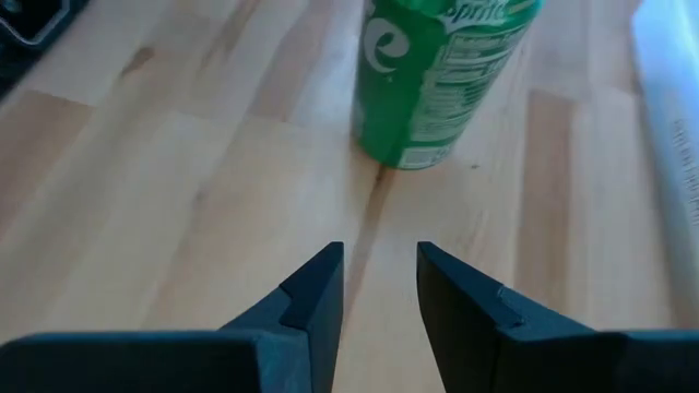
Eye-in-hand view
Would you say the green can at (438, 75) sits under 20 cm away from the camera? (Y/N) Y
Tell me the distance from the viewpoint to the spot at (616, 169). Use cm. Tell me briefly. Roughly 22.4 cm.
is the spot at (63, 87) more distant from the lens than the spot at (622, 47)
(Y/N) N
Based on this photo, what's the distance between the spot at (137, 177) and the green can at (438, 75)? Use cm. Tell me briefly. About 17.1 cm apart.
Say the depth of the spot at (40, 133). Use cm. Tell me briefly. About 20.6 cm.
